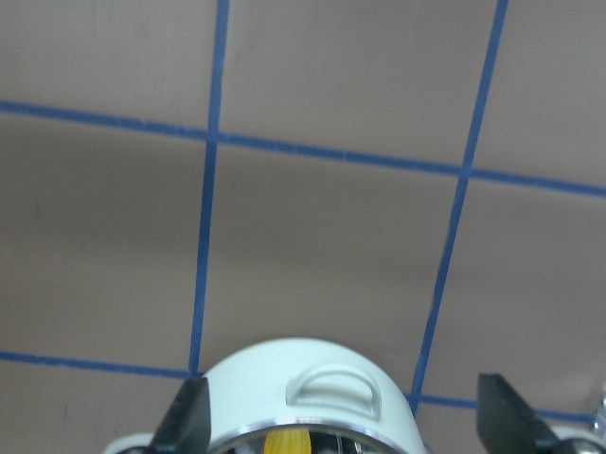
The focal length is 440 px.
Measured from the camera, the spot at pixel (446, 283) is 44.1 centimeters away.
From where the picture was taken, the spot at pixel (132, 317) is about 42.9 centimeters away.
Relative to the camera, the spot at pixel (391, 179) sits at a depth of 41.0 centimeters.
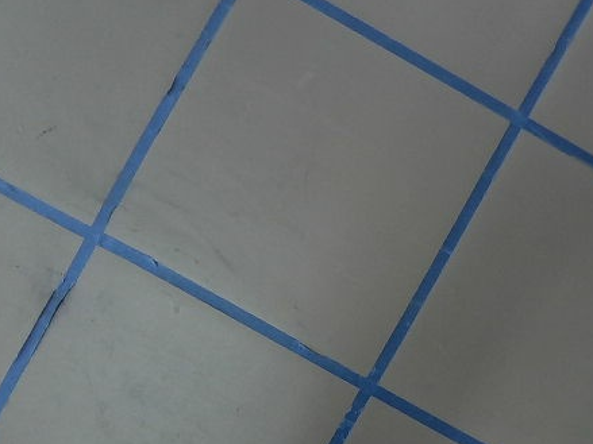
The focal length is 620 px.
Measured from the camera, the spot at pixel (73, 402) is 48.4 centimeters away.
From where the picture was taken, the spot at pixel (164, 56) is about 49.1 centimeters away.
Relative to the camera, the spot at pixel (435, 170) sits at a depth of 47.9 centimeters.
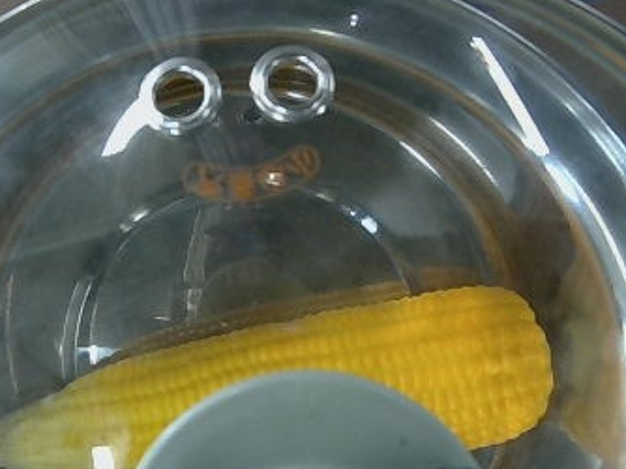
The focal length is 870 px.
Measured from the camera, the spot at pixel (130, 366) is 27.2 centimeters away.
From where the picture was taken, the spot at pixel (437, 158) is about 26.3 centimeters away.
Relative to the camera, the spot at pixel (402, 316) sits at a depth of 27.5 centimeters.
